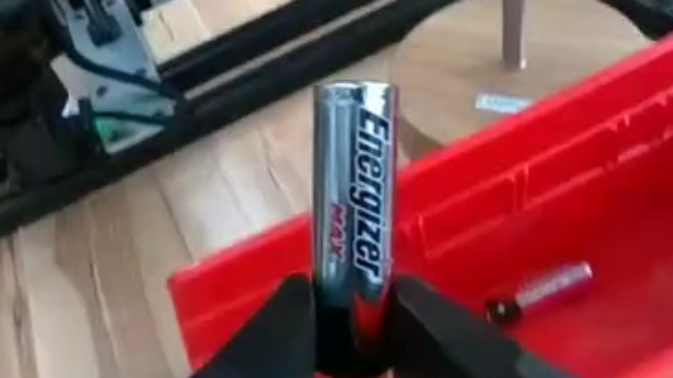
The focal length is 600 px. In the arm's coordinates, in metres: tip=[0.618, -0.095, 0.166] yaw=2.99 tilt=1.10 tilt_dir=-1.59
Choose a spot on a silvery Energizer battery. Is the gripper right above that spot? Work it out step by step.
Silvery Energizer battery: pixel (351, 206)
Spot straight below the gripper: (364, 303)
Error right in the image: about 0.002 m
Error up in the image: about 0.004 m
Image right, in the arm's axes = (cos(yaw), sin(yaw)) = (cos(2.99), sin(2.99)) = (-0.989, 0.151)
Image up, in the arm's axes = (-sin(yaw), cos(yaw)) = (-0.151, -0.989)
Move = error right * image right + error up * image up = 0.002 * (-0.989, 0.151) + 0.004 * (-0.151, -0.989) = (-0.003, -0.004) m
Target = tip + move = (0.618, -0.095) + (-0.003, -0.004) = (0.615, -0.099) m
Length of the move = sqrt((-0.003)^2 + (-0.004)^2) = 0.005 m
Lined up (within 0.02 m)? 0.005 < 0.02, so yes
